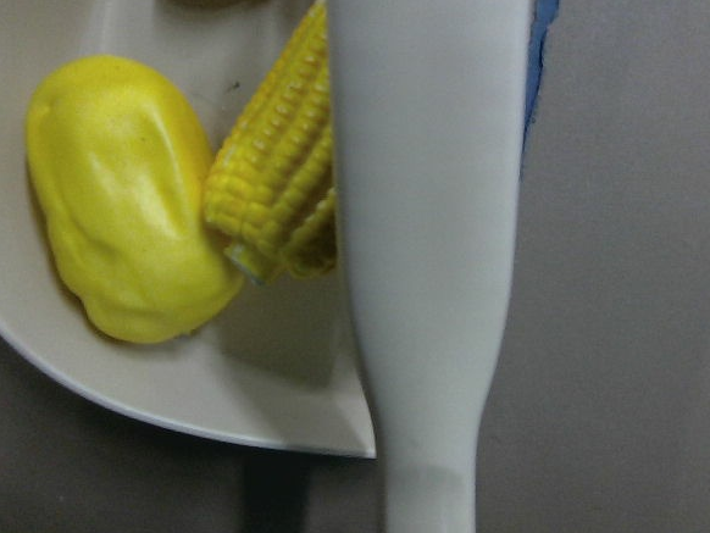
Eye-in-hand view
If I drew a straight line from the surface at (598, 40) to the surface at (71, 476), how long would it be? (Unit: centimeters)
The surface at (598, 40) and the surface at (71, 476) are 26.8 centimeters apart.
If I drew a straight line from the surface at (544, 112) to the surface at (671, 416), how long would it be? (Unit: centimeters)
The surface at (544, 112) and the surface at (671, 416) are 13.3 centimeters apart.
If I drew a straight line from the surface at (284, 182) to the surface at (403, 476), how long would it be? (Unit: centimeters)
The surface at (284, 182) and the surface at (403, 476) are 8.7 centimeters apart.
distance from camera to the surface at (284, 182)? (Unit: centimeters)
Looking through the camera, the surface at (284, 182) is about 16.3 centimeters away.
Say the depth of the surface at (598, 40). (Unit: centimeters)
From the lens, the surface at (598, 40) is about 21.2 centimeters away.
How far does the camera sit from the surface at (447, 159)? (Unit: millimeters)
Seen from the camera, the surface at (447, 159) lies at a depth of 106 millimeters.
